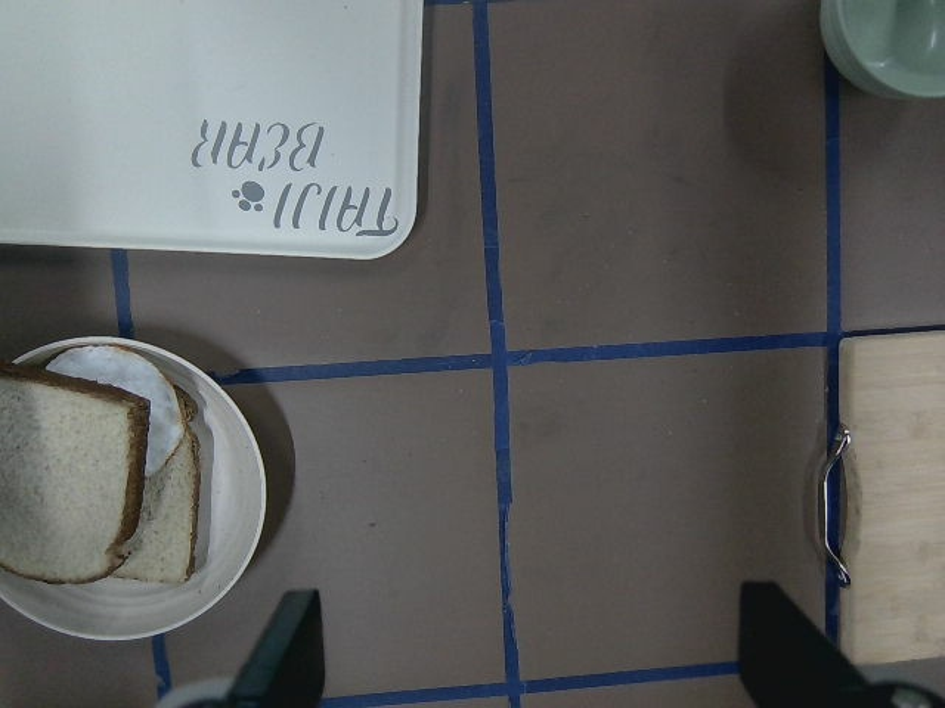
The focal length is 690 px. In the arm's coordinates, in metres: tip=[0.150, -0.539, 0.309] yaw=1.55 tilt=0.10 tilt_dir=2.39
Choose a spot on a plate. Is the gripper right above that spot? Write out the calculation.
Plate: pixel (112, 608)
Going straight down, the gripper lands at: (466, 421)
Error right in the picture ≈ -0.240 m
Error up in the picture ≈ -0.118 m
Picture right, in the arm's axes = (cos(yaw), sin(yaw)) = (cos(1.55), sin(1.55)) = (0.021, 1.000)
Picture up, in the arm's axes = (-sin(yaw), cos(yaw)) = (-1.000, 0.021)
Move = error right × picture right + error up × picture up = -0.240 × (0.021, 1.000) + (-0.118) × (-1.000, 0.021) = (0.113, -0.242) m
Goal = tip + move = (0.150, -0.539) + (0.113, -0.242) = (0.263, -0.781) m
Distance to move = √(0.113² + (-0.242)²) = 0.267 m
Lined up (within 0.02 m)? 0.267 ≥ 0.02, so no
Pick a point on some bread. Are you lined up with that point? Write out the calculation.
Bread: pixel (74, 434)
Going straight down, the gripper lands at: (466, 421)
Error right in the picture ≈ -0.239 m
Error up in the picture ≈ 0.005 m
Picture right, in the arm's axes = (cos(yaw), sin(yaw)) = (cos(1.55), sin(1.55)) = (0.021, 1.000)
Picture up, in the arm's axes = (-sin(yaw), cos(yaw)) = (-1.000, 0.021)
Move = error right × picture right + error up × picture up = -0.239 × (0.021, 1.000) + 0.005 × (-1.000, 0.021) = (-0.010, -0.239) m
Goal = tip + move = (0.150, -0.539) + (-0.010, -0.239) = (0.140, -0.778) m
Distance to move = √((-0.010)² + (-0.239)²) = 0.239 m
Lined up (within 0.02 m)? 0.239 ≥ 0.02, so no
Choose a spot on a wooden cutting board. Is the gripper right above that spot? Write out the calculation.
Wooden cutting board: pixel (891, 372)
Going straight down, the gripper lands at: (466, 421)
Error right in the picture ≈ 0.293 m
Error up in the picture ≈ 0.025 m
Picture right, in the arm's axes = (cos(yaw), sin(yaw)) = (cos(1.55), sin(1.55)) = (0.021, 1.000)
Picture up, in the arm's axes = (-sin(yaw), cos(yaw)) = (-1.000, 0.021)
Move = error right × picture right + error up × picture up = 0.293 × (0.021, 1.000) + 0.025 × (-1.000, 0.021) = (-0.019, 0.294) m
Goal = tip + move = (0.150, -0.539) + (-0.019, 0.294) = (0.131, -0.245) m
Distance to move = √((-0.019)² + 0.294²) = 0.295 m
Lined up (within 0.02 m)? 0.295 ≥ 0.02, so no
